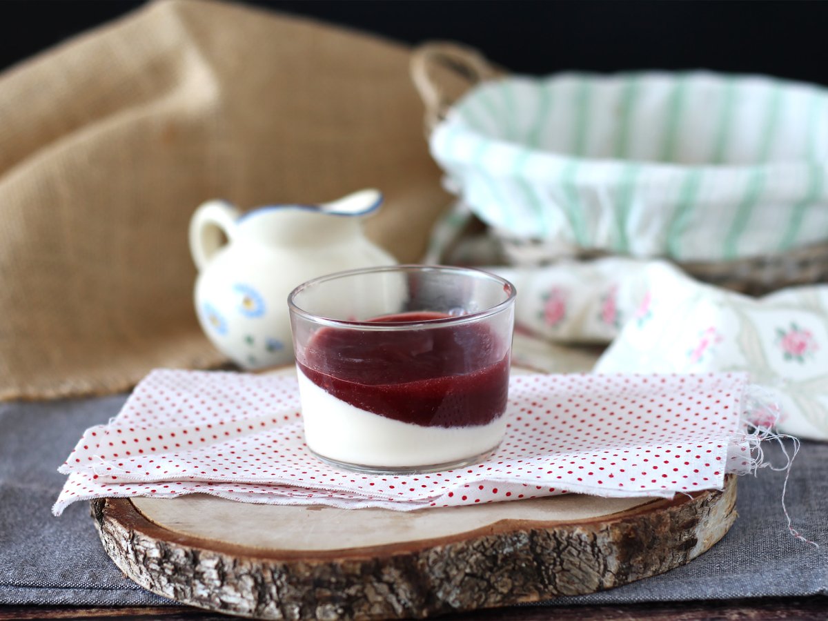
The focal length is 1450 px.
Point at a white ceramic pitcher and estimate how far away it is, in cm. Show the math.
Pixel: (270, 268)
Edges: (199, 320), (378, 191)
Span in pixels = sqrt((378 - 199)**2 + (320 - 191)**2) = 221 px
True span ~ 10.6 cm
Distance from the camera = focal length * true span / span in pixels = 1450 * 10.6 / 221 = 69.5 cm
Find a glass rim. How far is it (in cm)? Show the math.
Pixel: (403, 324)
Edges: (287, 303), (516, 293)
Span in pixels = sqrt((516 - 287)**2 + (303 - 293)**2) = 229 px
True span ~ 8.4 cm
Distance from the camera = focal length * true span / span in pixels = 1450 * 8.4 / 229 = 53.2 cm
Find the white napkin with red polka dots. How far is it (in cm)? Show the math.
Pixel: (525, 464)
Edges: (63, 464), (748, 435)
Span in pixels = sqrt((748 - 63)**2 + (464 - 435)**2) = 686 px
True span ~ 25.9 cm
Distance from the camera = focal length * true span / span in pixels = 1450 * 25.9 / 686 = 54.7 cm
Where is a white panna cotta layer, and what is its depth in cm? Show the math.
Pixel: (386, 434)
Edges: (305, 421), (493, 447)
Span in pixels = sqrt((493 - 305)**2 + (447 - 421)**2) = 190 px
True span ~ 7.0 cm
Distance from the camera = focal length * true span / span in pixels = 1450 * 7.0 / 190 = 53.4 cm
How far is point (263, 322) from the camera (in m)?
0.692
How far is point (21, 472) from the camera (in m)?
0.625
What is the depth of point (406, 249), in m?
0.858
